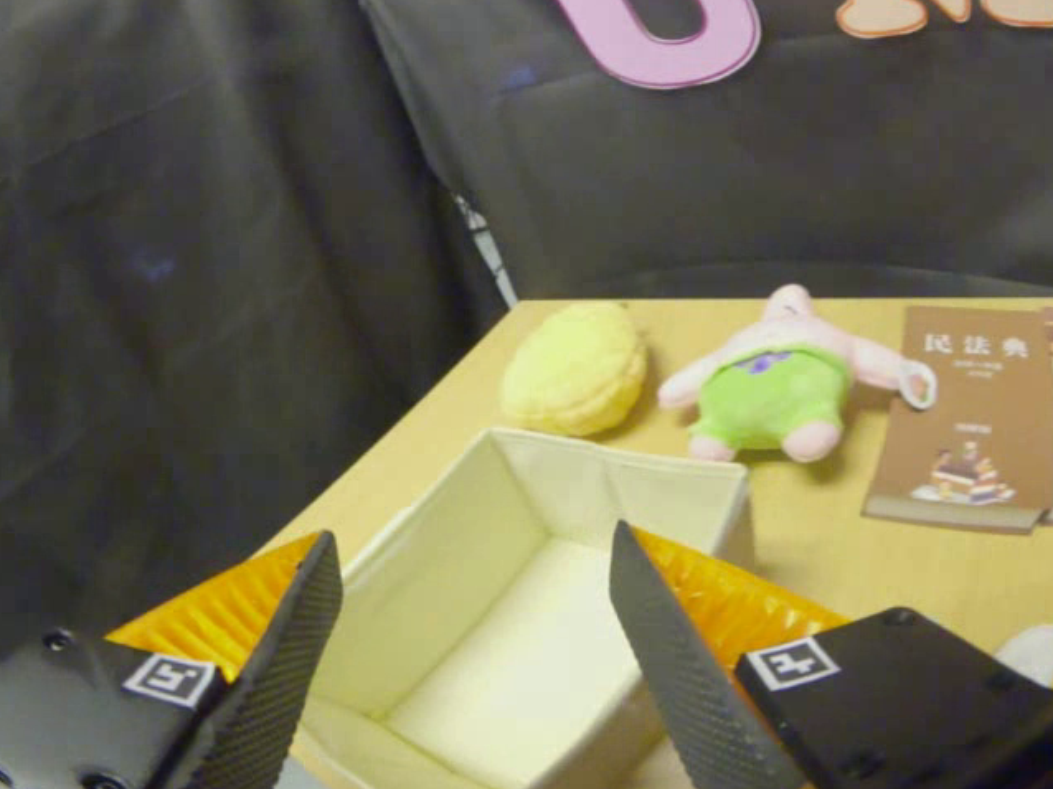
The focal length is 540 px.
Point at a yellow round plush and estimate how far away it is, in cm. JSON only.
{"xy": [575, 370], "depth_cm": 53.1}
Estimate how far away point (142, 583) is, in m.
0.602
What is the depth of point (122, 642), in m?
0.070
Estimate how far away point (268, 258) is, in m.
0.759
